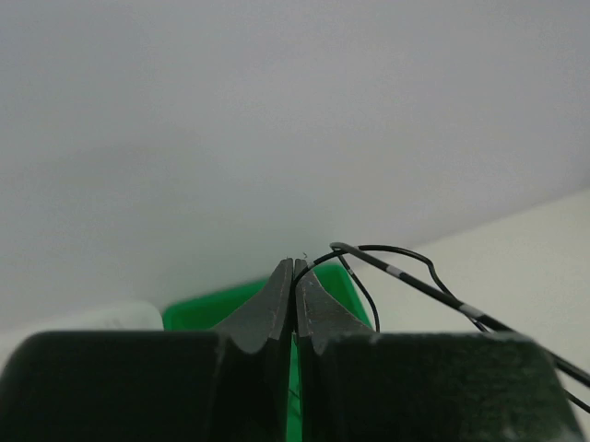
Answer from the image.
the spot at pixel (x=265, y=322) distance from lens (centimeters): 8.3
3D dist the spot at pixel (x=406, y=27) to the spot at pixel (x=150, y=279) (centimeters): 37.1
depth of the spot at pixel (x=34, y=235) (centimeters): 32.4
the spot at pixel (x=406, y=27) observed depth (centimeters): 30.6
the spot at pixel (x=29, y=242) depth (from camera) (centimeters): 32.8
